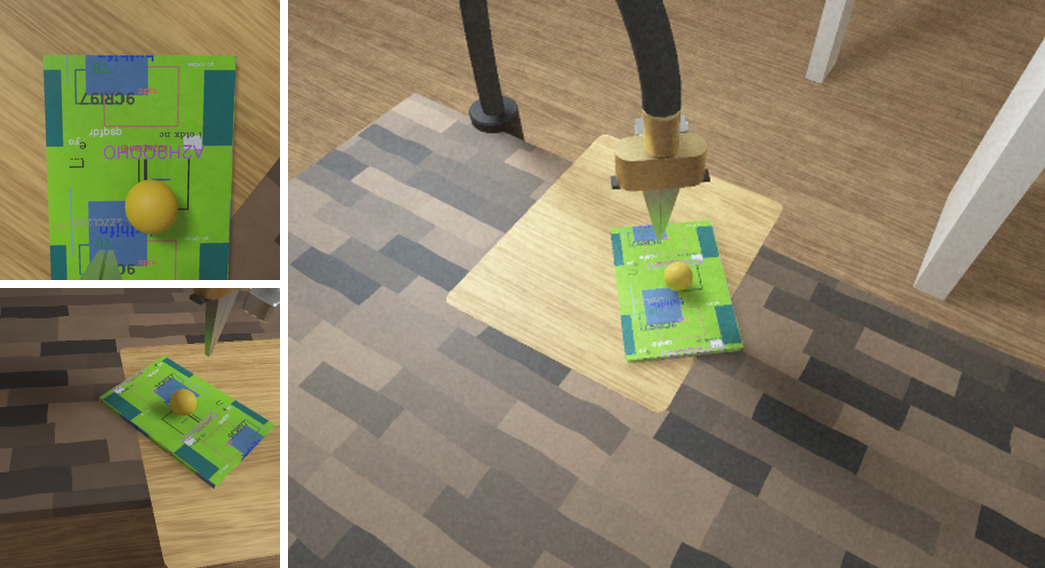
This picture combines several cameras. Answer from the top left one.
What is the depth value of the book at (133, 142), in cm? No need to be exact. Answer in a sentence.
From the lens, the book at (133, 142) is about 22 cm away.
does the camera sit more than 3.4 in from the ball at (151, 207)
Yes
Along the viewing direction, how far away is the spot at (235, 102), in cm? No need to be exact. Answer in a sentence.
The camera sees the spot at (235, 102) at a depth of 23 cm.
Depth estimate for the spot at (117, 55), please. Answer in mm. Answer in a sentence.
The spot at (117, 55) is at a depth of 207 mm.
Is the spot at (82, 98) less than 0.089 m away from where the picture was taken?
No
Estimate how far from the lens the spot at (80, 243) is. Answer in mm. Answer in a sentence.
The estimated depth of the spot at (80, 243) from the camera is 221 mm.
